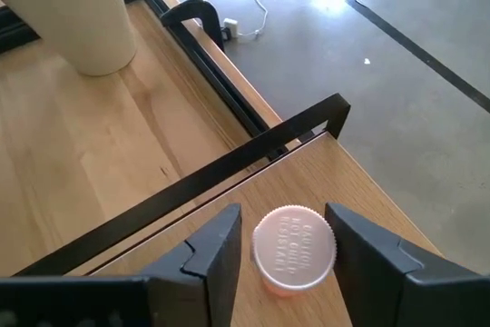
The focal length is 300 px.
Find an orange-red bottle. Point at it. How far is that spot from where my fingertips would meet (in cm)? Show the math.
Where the fingertips would meet: pixel (288, 214), depth ≈ 10.9 cm
Orange-red bottle: pixel (294, 247), depth ≈ 8.8 cm
Forward = object depth - fingertip depth = 8.8 - 10.9 = -2.1 cm
Right of the fingertips ≈ 0.0 cm
Down from the fingertips ≈ 0.6 cm
Straight-line distance = sqrt(forward^2 + right^2 + down^2) = sqrt((-2.1)^2 + 0.0^2 + 0.6^2) = 2.2 cm
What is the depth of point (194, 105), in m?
0.390
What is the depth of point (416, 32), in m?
1.693
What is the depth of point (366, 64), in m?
1.579
